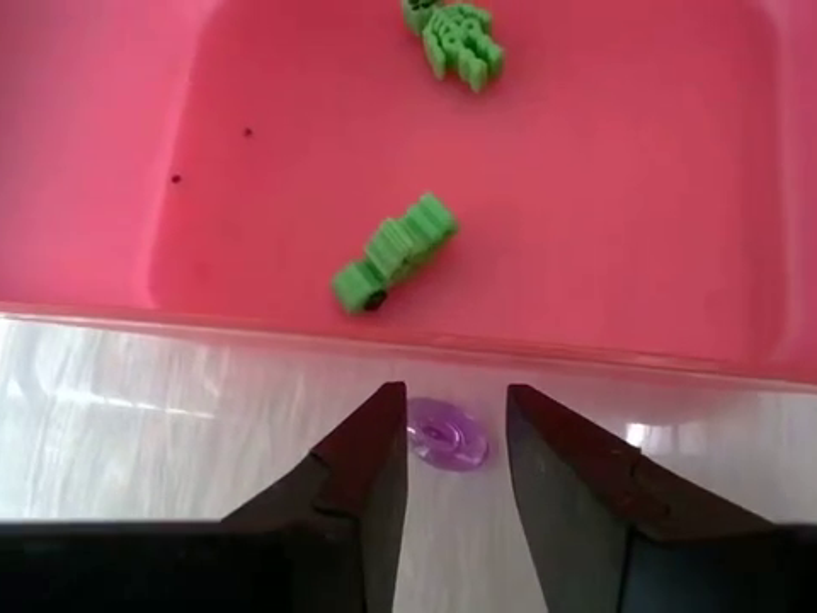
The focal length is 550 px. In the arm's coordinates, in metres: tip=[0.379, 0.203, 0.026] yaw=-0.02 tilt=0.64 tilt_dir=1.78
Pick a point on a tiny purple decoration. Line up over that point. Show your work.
Tiny purple decoration: at (446, 436)
Spot straight below the gripper: (467, 417)
Error right in the image ≈ -0.005 m
Error up in the image ≈ -0.004 m
Image right, in the arm's axes = (cos(yaw), sin(yaw)) = (cos(-0.02), sin(-0.02)) = (1.000, -0.020)
Image up, in the arm's axes = (-sin(yaw), cos(yaw)) = (0.020, 1.000)
Move = error right * image right + error up * image up = -0.005 * (1.000, -0.020) + (-0.004) * (0.020, 1.000) = (-0.005, -0.004) m
Goal = tip + move = (0.379, 0.203) + (-0.005, -0.004) = (0.374, 0.199) m
Length of the move = sqrt((-0.005)^2 + (-0.004)^2) = 0.006 m
Lined up already (within 0.02 m)? 0.006 < 0.02, so yes
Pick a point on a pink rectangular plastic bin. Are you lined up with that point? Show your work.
Pink rectangular plastic bin: at (140, 159)
Spot straight below the gripper: (467, 417)
Error right in the image ≈ -0.084 m
Error up in the image ≈ 0.068 m
Image right, in the arm's axes = (cos(yaw), sin(yaw)) = (cos(-0.02), sin(-0.02)) = (1.000, -0.020)
Image up, in the arm's axes = (-sin(yaw), cos(yaw)) = (0.020, 1.000)
Move = error right * image right + error up * image up = -0.084 * (1.000, -0.020) + 0.068 * (0.020, 1.000) = (-0.083, 0.070) m
Goal = tip + move = (0.379, 0.203) + (-0.083, 0.070) = (0.296, 0.273) m
Length of the move = sqrt((-0.083)^2 + 0.070^2) = 0.109 m
Lined up (within 0.02 m)? 0.109 >= 0.02, so no
